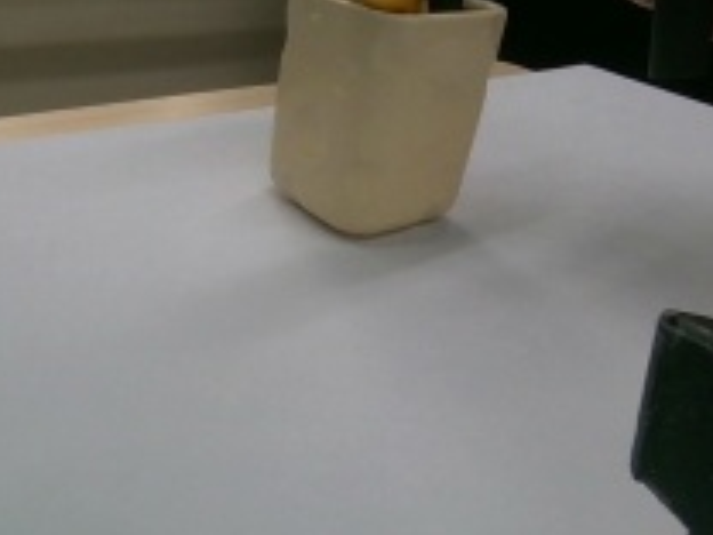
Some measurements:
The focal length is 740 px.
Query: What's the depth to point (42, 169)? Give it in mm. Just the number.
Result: 383
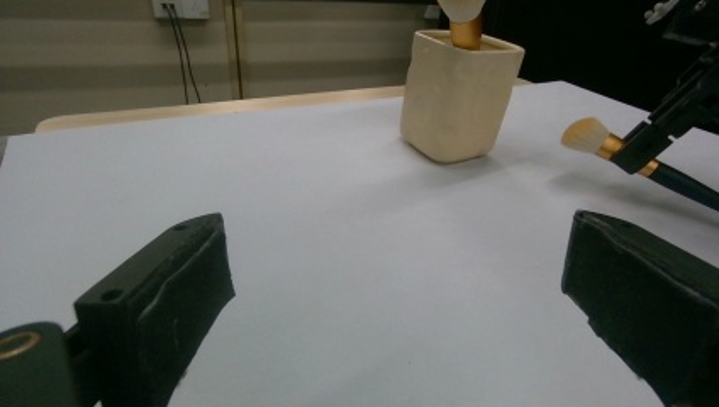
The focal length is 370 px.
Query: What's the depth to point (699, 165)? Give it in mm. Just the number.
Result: 423
